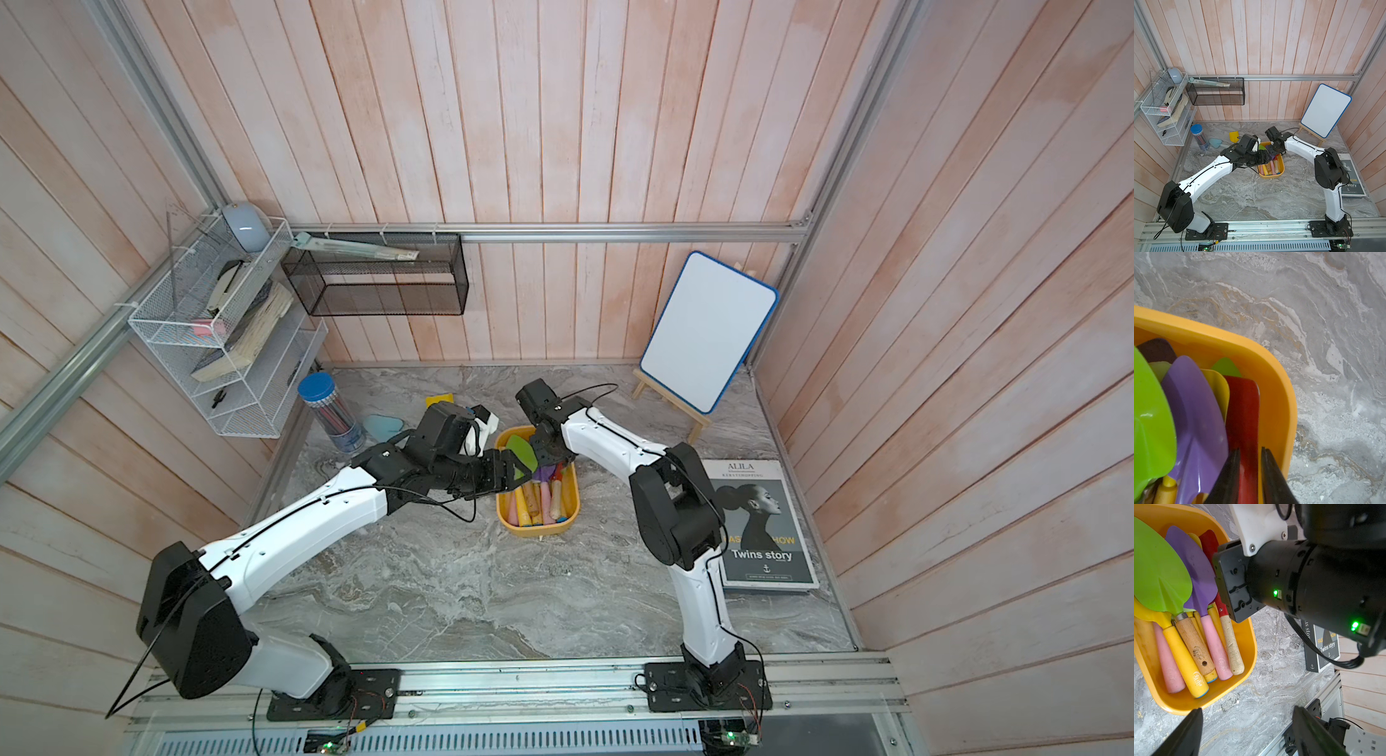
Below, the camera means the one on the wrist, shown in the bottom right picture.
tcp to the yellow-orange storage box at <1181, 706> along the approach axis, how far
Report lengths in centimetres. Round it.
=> 6 cm
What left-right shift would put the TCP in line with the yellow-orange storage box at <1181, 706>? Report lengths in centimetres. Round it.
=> left by 8 cm
